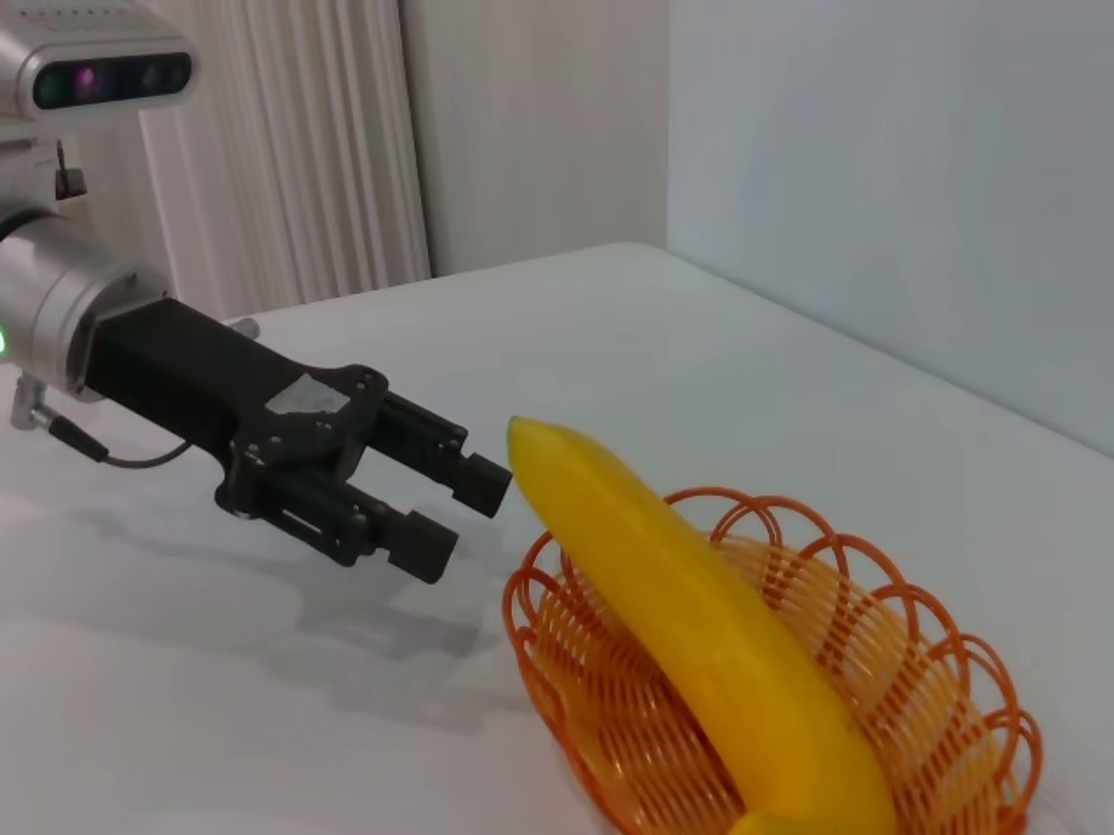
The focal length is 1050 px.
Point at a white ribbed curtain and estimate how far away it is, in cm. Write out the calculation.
Location: (314, 157)
Opposite edges: (147, 165), (411, 131)
Apparent size = √((411 - 147)² + (165 - 131)²) = 266 px
Actual size ≈ 34.3 cm
Depth = focal length × actual size / apparent size = 1050 × 34.3 / 266 = 135.4 cm
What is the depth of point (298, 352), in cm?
63.9
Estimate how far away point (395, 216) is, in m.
1.508
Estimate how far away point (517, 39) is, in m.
1.115
